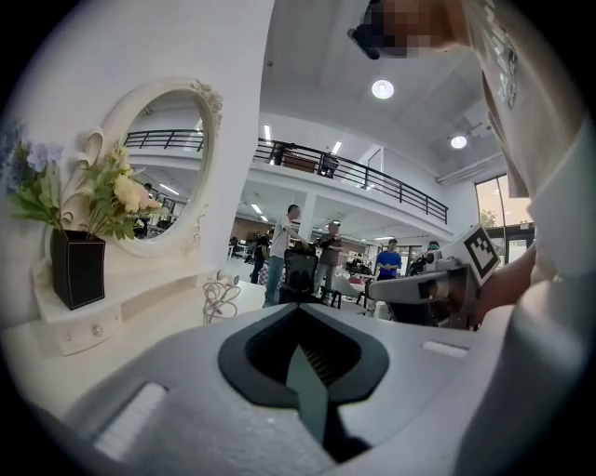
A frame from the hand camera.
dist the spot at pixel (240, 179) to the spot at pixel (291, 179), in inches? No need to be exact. 88
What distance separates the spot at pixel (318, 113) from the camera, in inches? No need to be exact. 134
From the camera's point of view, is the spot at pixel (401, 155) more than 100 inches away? yes
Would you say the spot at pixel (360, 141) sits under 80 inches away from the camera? no
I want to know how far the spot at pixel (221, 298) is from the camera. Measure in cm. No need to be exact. 51
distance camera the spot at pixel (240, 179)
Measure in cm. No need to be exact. 118
